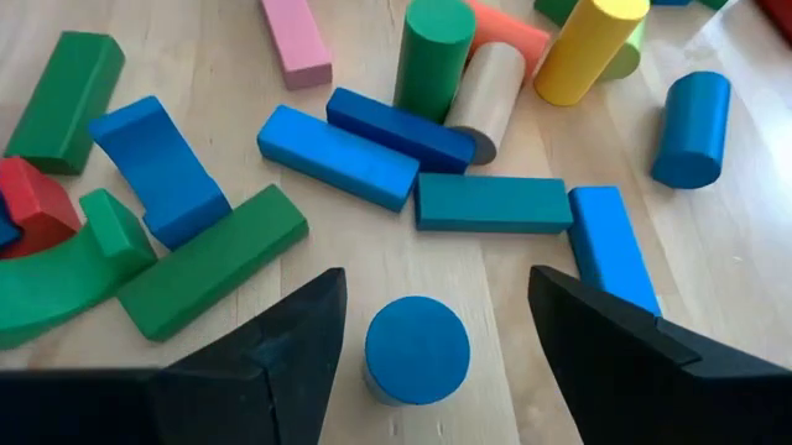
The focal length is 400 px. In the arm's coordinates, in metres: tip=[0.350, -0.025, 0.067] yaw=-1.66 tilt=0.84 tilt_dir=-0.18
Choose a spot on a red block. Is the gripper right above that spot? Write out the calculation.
Red block: at (42, 211)
Spot straight below the gripper: (428, 297)
Gap right in the image: about -0.138 m
Gap up in the image: about 0.037 m
Image right, in the arm's axes = (cos(yaw), sin(yaw)) = (cos(-1.66), sin(-1.66)) = (-0.089, -0.996)
Image up, in the arm's axes = (-sin(yaw), cos(yaw)) = (0.996, -0.089)
Move = gap right * image right + gap up * image up = -0.138 * (-0.089, -0.996) + 0.037 * (0.996, -0.089) = (0.049, 0.134) m
Target = tip + move = (0.350, -0.025) + (0.049, 0.134) = (0.399, 0.109) m
Length of the move = sqrt(0.049^2 + 0.134^2) = 0.143 m
Lined up (within 0.02 m)? 0.143 >= 0.02, so no
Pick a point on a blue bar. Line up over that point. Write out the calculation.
Blue bar: at (339, 158)
Spot straight below the gripper: (428, 297)
Gap right in the image: about -0.031 m
Gap up in the image: about 0.077 m
Image right, in the arm's axes = (cos(yaw), sin(yaw)) = (cos(-1.66), sin(-1.66)) = (-0.089, -0.996)
Image up, in the arm's axes = (-sin(yaw), cos(yaw)) = (0.996, -0.089)
Move = gap right * image right + gap up * image up = -0.031 * (-0.089, -0.996) + 0.077 * (0.996, -0.089) = (0.079, 0.024) m
Target = tip + move = (0.350, -0.025) + (0.079, 0.024) = (0.429, -0.001) m
Length of the move = sqrt(0.079^2 + 0.024^2) = 0.083 m
Lined up before the move (within 0.02 m)? 0.083 >= 0.02, so no
